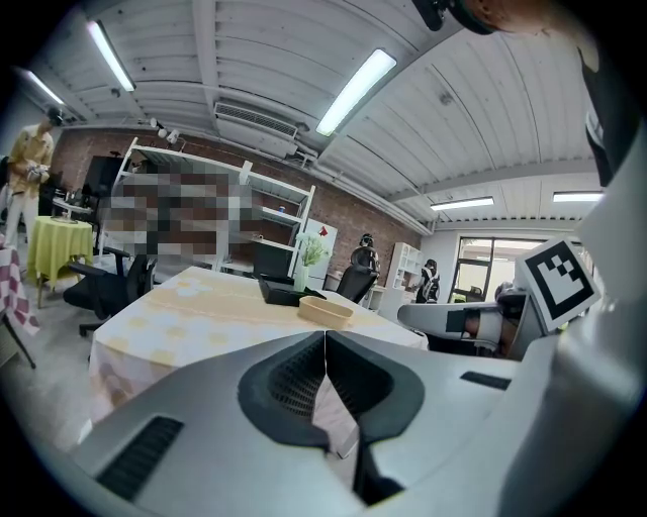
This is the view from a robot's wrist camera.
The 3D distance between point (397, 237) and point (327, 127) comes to 321 cm.
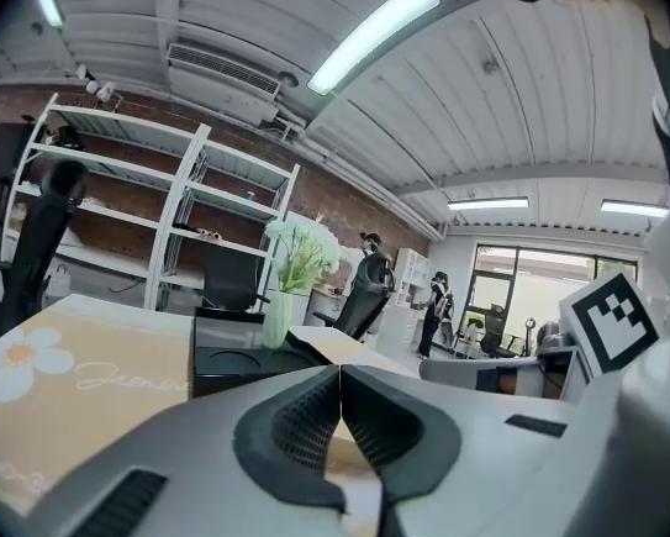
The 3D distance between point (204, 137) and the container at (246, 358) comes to 198 cm.
